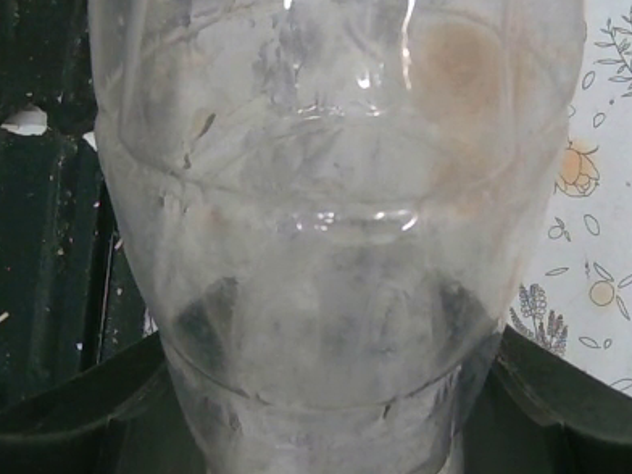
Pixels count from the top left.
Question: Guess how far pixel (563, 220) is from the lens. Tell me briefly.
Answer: 23.1 cm, roughly.

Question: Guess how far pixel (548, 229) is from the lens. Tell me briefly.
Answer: 23.1 cm, roughly.

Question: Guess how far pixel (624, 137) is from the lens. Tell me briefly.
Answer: 23.0 cm, roughly.

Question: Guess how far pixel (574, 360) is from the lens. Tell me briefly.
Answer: 23.0 cm, roughly.

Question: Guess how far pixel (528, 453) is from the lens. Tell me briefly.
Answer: 7.1 cm, roughly.

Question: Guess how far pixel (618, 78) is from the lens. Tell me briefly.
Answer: 23.0 cm, roughly.

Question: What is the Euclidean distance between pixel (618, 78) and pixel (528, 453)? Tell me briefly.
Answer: Around 20.2 cm.

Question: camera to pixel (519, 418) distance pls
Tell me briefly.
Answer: I'd say 7.5 cm.

